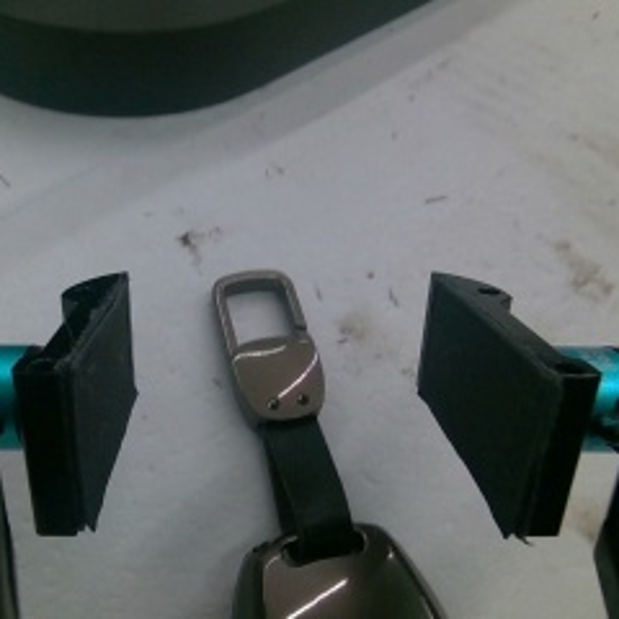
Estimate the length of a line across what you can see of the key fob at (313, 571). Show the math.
True span ≈ 3.2 cm
Opposite edges: (241, 571), (416, 571)
Span in pixels = 416 - 241 = 175 px
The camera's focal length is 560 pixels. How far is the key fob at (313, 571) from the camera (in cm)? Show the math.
Depth = focal length · true span / span in pixels = 560 · 3.2 / 175 = 10.2 cm
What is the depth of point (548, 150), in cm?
19.8
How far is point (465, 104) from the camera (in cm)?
20.9
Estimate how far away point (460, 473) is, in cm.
12.9
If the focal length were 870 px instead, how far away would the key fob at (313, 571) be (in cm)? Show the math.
Depth = focal length · true span / span in pixels = 870 · 3.2 / 175 = 15.9 cm
